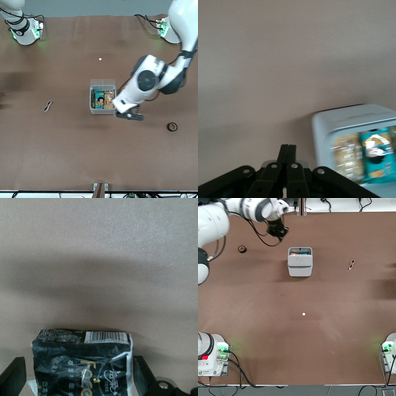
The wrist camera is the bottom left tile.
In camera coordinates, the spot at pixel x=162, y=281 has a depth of 14.0cm.
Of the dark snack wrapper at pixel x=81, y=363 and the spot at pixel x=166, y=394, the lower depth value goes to the spot at pixel x=166, y=394.
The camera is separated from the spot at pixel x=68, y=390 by 13.8cm.
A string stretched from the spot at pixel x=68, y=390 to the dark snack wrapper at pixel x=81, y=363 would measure 2.4cm.
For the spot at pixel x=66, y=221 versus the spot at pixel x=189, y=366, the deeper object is the spot at pixel x=189, y=366.
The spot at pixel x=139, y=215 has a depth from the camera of 13.0cm.
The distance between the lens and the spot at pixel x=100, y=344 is 13.4cm.
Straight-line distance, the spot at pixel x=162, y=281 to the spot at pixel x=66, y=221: 8.5cm.
